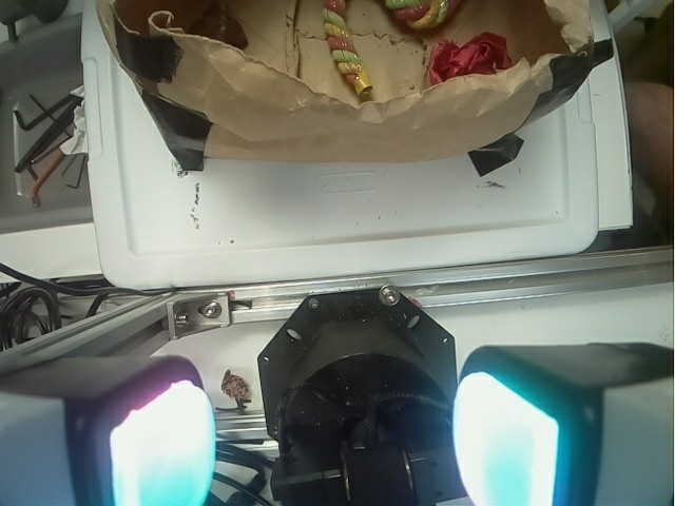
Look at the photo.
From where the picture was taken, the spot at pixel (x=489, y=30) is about 11 inches away.
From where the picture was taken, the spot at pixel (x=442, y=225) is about 11 inches away.
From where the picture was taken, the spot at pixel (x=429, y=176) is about 11 inches away.
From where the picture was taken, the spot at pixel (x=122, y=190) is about 11 inches away.
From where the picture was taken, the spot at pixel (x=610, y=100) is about 11 inches away.
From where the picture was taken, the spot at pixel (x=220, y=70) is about 6 inches away.
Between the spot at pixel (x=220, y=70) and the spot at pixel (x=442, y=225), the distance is 8 inches.
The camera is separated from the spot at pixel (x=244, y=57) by 6 inches.
